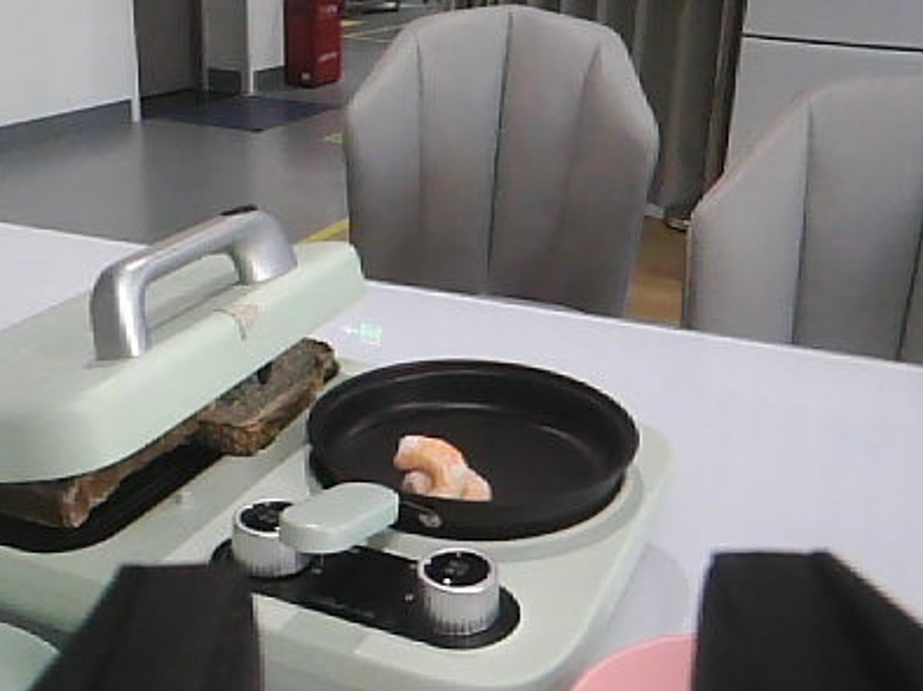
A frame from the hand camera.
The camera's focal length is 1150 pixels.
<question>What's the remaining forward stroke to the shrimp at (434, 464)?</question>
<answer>about 38.1 centimetres</answer>
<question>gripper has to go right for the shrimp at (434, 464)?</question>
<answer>no</answer>
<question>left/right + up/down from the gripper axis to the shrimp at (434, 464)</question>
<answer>1.3 centimetres left, 17.7 centimetres down</answer>
